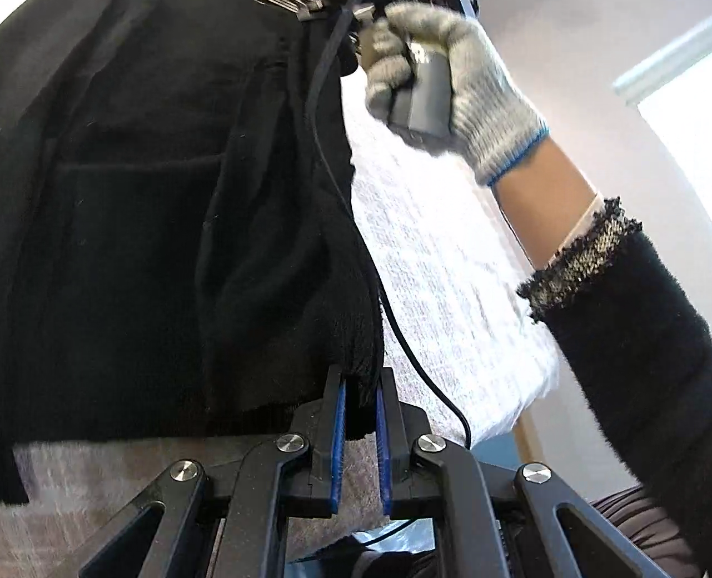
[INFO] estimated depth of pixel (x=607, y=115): 89 cm.
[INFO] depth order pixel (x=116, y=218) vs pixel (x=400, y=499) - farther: Pixel (x=116, y=218).
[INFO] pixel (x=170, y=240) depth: 14 cm.
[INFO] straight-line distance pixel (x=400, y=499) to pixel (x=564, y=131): 139 cm.
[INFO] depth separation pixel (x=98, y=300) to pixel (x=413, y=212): 25 cm.
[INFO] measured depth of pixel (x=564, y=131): 102 cm.
